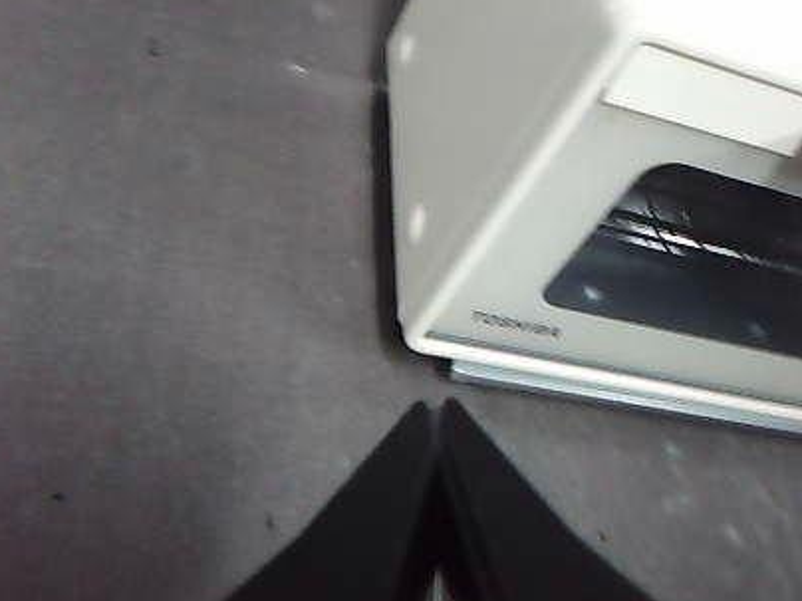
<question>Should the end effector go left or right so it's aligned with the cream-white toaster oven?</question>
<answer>right</answer>
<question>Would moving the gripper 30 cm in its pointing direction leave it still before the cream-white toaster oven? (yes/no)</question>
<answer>no</answer>
